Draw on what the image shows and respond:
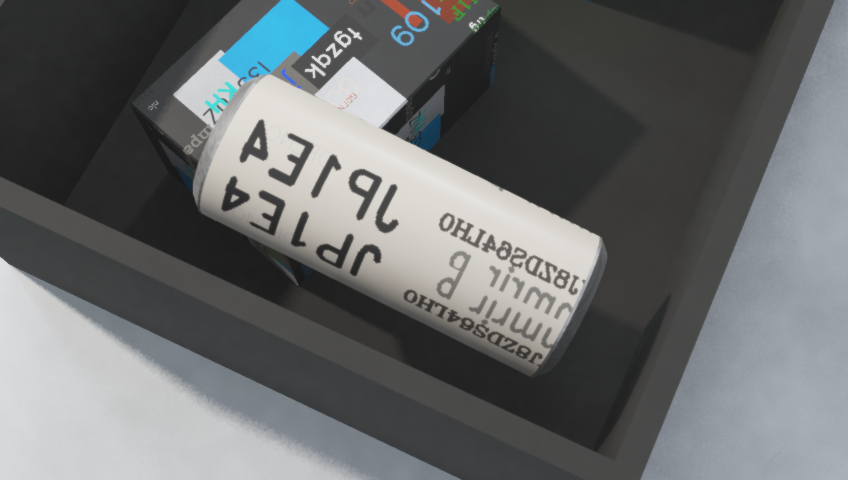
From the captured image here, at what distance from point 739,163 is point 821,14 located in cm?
6.2

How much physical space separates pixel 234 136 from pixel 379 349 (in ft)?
0.431

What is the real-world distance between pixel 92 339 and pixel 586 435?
20.4 cm

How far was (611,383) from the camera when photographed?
1.488ft

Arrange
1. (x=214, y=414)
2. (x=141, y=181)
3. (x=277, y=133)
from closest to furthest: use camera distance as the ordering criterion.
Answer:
(x=277, y=133), (x=214, y=414), (x=141, y=181)

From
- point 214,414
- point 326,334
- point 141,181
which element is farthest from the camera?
point 141,181

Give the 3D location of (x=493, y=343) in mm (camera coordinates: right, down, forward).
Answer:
(23, 34, 370)

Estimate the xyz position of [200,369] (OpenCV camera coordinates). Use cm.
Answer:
(-9.1, 5.3, 46.0)

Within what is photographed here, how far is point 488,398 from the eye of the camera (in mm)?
452

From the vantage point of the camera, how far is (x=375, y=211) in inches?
14.20

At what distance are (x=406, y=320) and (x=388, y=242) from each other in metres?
0.107

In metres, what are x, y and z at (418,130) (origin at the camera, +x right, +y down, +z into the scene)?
(-0.002, -0.044, 0.457)

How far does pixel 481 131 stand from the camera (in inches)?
19.32

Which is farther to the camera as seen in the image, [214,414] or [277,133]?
[214,414]

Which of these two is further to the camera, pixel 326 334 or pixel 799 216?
pixel 799 216

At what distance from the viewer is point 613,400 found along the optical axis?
45.1 centimetres

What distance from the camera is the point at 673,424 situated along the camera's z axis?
451mm

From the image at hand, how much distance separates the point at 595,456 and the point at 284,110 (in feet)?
0.481

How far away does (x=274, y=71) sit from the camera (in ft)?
1.402

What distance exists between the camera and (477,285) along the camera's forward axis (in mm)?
361

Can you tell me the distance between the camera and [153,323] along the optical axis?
43.9cm

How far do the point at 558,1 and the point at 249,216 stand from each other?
8.24 inches
